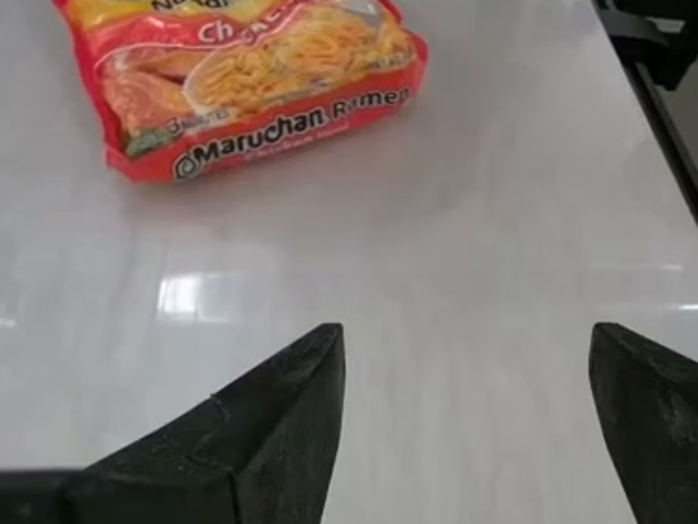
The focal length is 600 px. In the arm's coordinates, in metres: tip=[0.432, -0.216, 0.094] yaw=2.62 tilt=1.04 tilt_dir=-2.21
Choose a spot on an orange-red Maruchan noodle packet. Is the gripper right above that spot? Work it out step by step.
Orange-red Maruchan noodle packet: at (251, 54)
Spot straight below the gripper: (390, 505)
Offset right in the picture ≈ -0.066 m
Offset up in the picture ≈ 0.153 m
Picture right, in the arm's axes = (cos(yaw), sin(yaw)) = (cos(2.62), sin(2.62)) = (-0.867, 0.498)
Picture up, in the arm's axes = (-sin(yaw), cos(yaw)) = (-0.498, -0.867)
Move = offset right * picture right + offset up * picture up = -0.066 * (-0.867, 0.498) + 0.153 * (-0.498, -0.867) = (-0.019, -0.166) m
Goal = tip + move = (0.432, -0.216) + (-0.019, -0.166) = (0.413, -0.382) m
Length of the move = sqrt((-0.019)^2 + (-0.166)^2) = 0.167 m
Lined up (within 0.02 m)? 0.167 >= 0.02, so no
